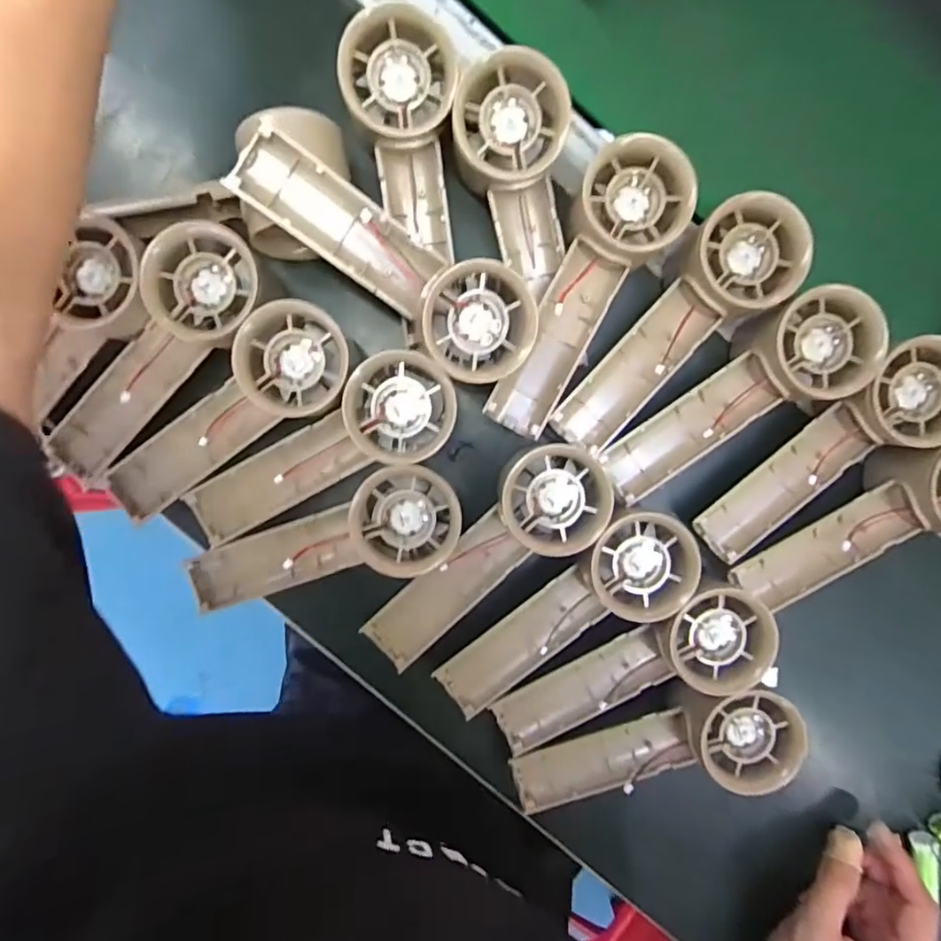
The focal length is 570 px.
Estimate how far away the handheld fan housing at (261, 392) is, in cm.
29.8
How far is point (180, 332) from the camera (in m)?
0.29
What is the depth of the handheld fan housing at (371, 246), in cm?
28.1
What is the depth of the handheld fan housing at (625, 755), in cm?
32.4
